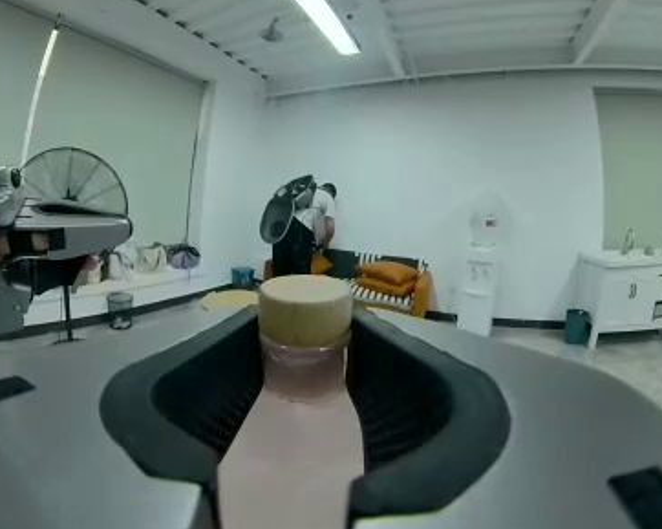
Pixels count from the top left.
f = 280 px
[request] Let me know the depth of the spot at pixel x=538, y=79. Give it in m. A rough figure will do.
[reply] ~2.2 meters.
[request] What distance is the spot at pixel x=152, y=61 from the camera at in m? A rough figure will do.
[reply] ~2.0 meters.
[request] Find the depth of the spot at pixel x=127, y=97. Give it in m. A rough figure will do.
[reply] ~2.0 meters.
